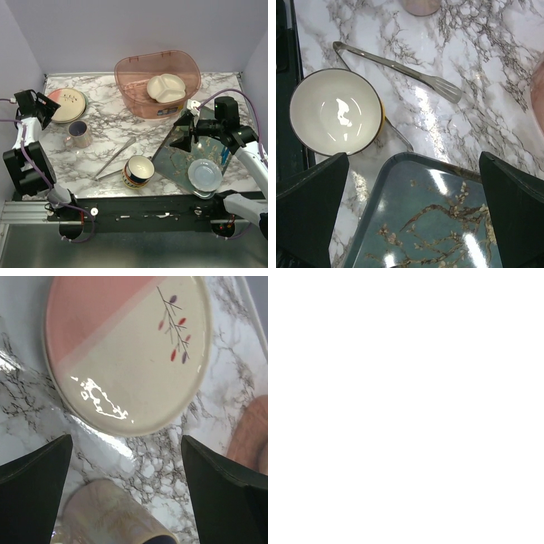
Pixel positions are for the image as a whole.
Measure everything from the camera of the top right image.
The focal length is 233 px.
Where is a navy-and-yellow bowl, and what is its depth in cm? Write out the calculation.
Position in the image: (337, 111)
Endpoints: (305, 77), (365, 147)
Span in pixels = sqrt((365 - 305)^2 + (147 - 77)^2) = 92 px
Real span: about 11.3 cm
Distance from the camera = focal length * real span / span in pixels = 233 * 11.3 / 92 = 28.6 cm
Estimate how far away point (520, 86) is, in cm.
43.0
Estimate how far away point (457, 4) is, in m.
0.504
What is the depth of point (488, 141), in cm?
39.6
